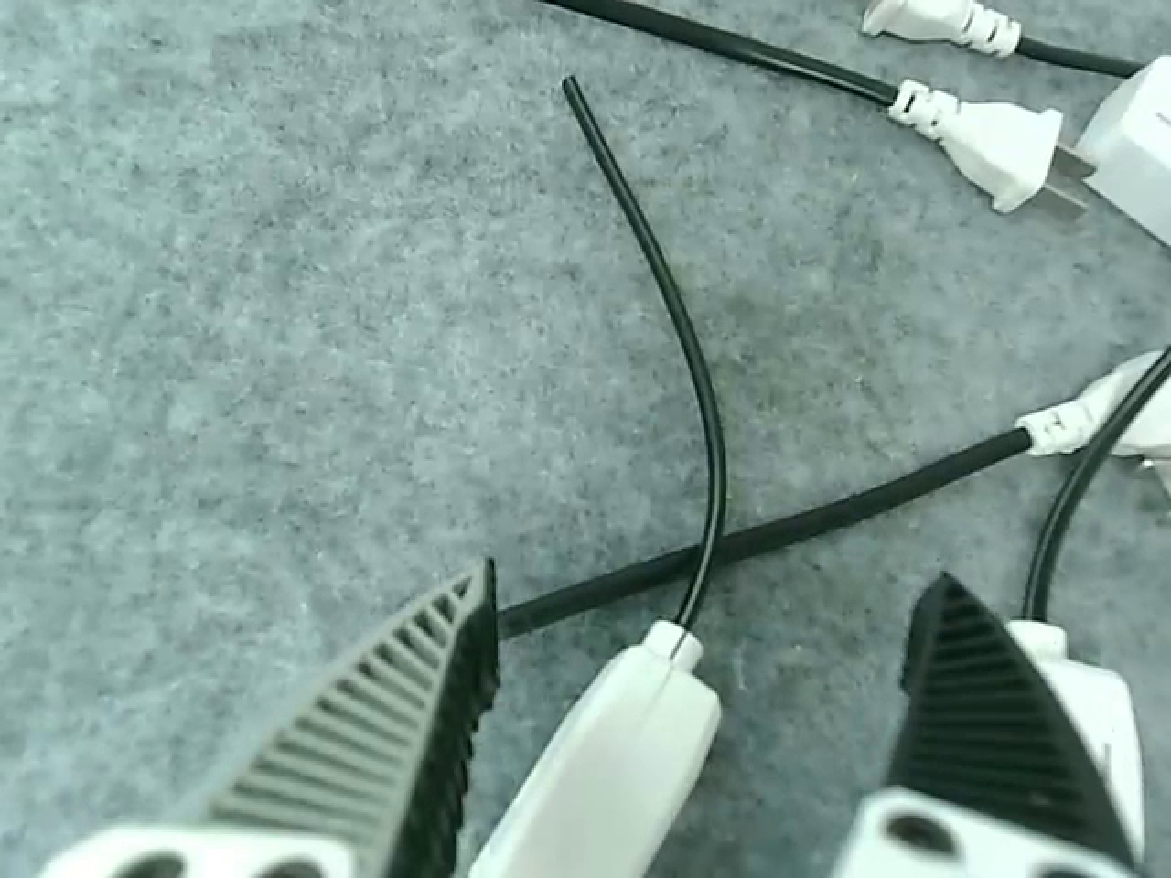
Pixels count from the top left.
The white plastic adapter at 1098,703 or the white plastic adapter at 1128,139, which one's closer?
The white plastic adapter at 1098,703
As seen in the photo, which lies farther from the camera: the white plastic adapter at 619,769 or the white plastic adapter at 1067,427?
The white plastic adapter at 1067,427
